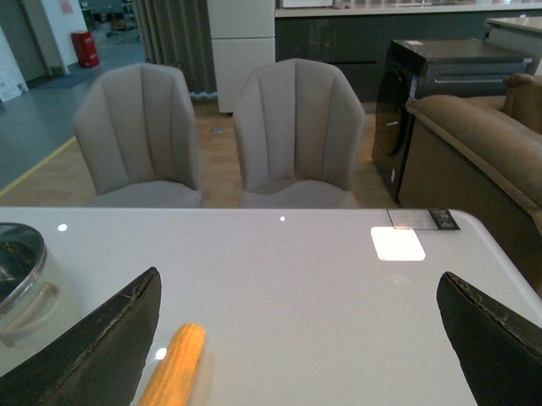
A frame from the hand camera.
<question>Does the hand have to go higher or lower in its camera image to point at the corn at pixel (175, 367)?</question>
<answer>Down, toward the corn at pixel (175, 367).</answer>
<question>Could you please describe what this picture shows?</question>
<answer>A white table with a long orange object and a rounded silver container on it stands in front of two grey chairs, with a brown sofa, cabinets and a black appliance in the background and dark gripper fingers at the lower edges.</answer>
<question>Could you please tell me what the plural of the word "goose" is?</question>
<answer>Geese</answer>
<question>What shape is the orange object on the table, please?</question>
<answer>It is long and roughly cylindrical.</answer>
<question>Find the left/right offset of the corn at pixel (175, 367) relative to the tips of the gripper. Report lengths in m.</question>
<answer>Probably 0.121m to the left.</answer>
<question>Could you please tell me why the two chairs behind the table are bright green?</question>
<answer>The two chairs behind the table are actually grey, not bright green.</answer>
